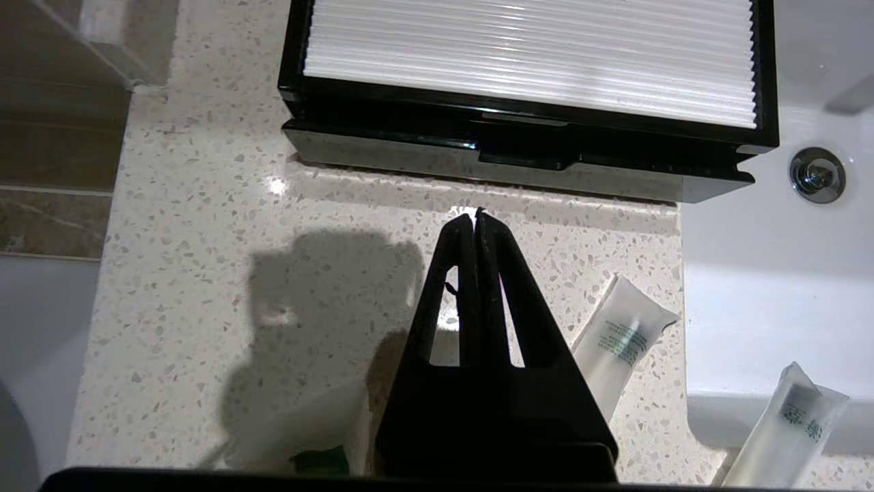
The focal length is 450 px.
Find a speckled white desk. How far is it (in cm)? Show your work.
Location: (204, 226)
Opposite edges: (109, 230), (681, 248)
Span in the image = sqrt((681 - 109)**2 + (248 - 230)**2) = 572 px
Physical span ~ 30.6 cm
Distance from the camera = focal length * physical span / span in the image = 450 * 30.6 / 572 = 24.1 cm
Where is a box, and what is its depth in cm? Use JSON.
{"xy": [525, 147], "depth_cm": 19.9}
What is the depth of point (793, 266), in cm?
42.1
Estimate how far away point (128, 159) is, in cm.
23.6
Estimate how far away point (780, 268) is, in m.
0.419
